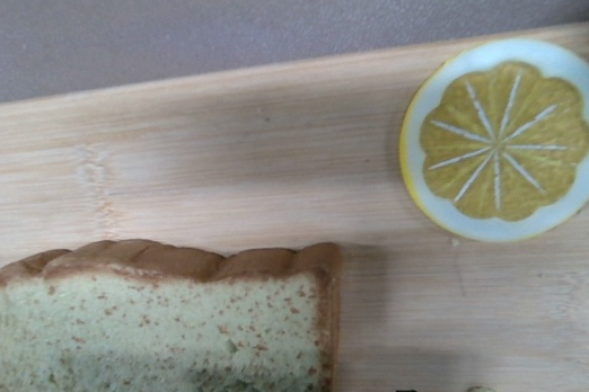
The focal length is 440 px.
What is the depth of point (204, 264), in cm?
15.2
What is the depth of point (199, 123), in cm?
14.2
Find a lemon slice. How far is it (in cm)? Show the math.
Position in the image: (511, 127)
Edges: (508, 39), (508, 240)
Apparent size = 240 − 39 = 201 px
Actual size ≈ 5.8 cm
Distance = focal length × actual size / apparent size = 440 × 5.8 / 201 = 12.7 cm
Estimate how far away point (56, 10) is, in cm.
14.9
